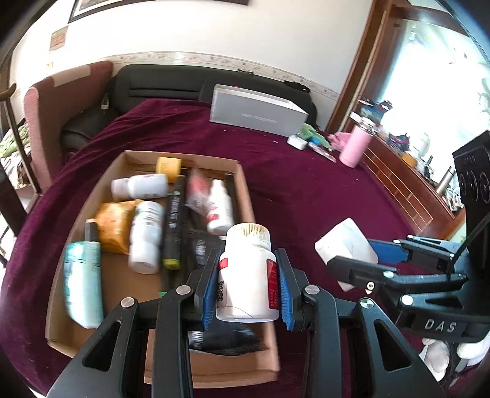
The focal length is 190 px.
If you ran np.flipud on the photo, which side would the orange pouch appear on, left or right?
Left.
Would a coin placed midway between the white pill bottle at pixel 246,275 and the orange pouch be on the left of the orange pouch in the photo?
No.
After releasing the yellow jar, which way in the camera image should the wrist move to get to the white pill bottle at pixel 246,275, left or right?
Right.
Treating the picture as a map oriented with south at the top, which is further south: the white pill bottle at pixel 246,275 or the yellow jar?
The yellow jar.
If the camera pans right, will the yellow jar drift toward the middle of the frame?
No.
For an observer way out past the white pill bottle at pixel 246,275 and the yellow jar, facing the camera, which would be the background object, the yellow jar or the white pill bottle at pixel 246,275?
The white pill bottle.
